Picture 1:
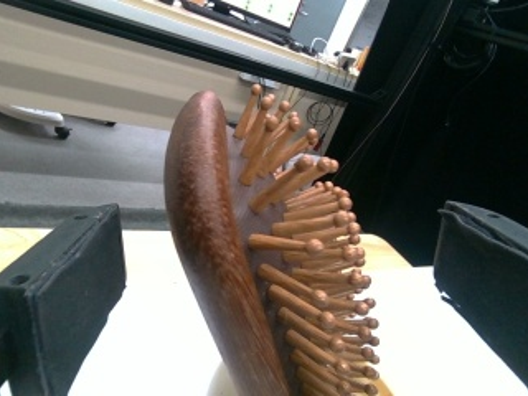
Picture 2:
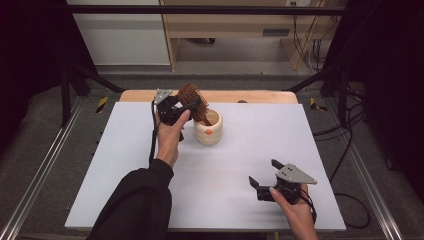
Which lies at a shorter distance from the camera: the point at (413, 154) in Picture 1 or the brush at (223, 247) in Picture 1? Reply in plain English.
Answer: The point at (413, 154) in Picture 1 and the brush at (223, 247) in Picture 1 differ in depth, and the closer of them is the brush at (223, 247) in Picture 1.
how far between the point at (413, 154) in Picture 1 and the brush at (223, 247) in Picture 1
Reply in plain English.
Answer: A string stretched from the point at (413, 154) in Picture 1 to the brush at (223, 247) in Picture 1 would measure 5.0 ft.
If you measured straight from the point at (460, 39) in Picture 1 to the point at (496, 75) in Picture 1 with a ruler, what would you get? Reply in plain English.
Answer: Straight-line distance, the point at (460, 39) in Picture 1 to the point at (496, 75) in Picture 1: 0.5 ft.
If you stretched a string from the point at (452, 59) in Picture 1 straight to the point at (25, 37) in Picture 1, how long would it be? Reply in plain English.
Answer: The Euclidean distance from the point at (452, 59) in Picture 1 to the point at (25, 37) in Picture 1 measures 4.5 ft.
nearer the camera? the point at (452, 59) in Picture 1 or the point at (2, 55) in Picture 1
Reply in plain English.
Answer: Looking at the point at (452, 59) in Picture 1 and the point at (2, 55) in Picture 1, the camera sits closer to the point at (2, 55) in Picture 1.
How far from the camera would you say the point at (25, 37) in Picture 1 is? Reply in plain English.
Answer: The point at (25, 37) in Picture 1 sits 3.2 ft from the camera.
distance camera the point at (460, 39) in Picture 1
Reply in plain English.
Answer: The depth of the point at (460, 39) in Picture 1 is 4.1 ft.
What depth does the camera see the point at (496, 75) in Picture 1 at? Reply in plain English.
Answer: From where the picture was taken, the point at (496, 75) in Picture 1 is about 4.0 ft away.
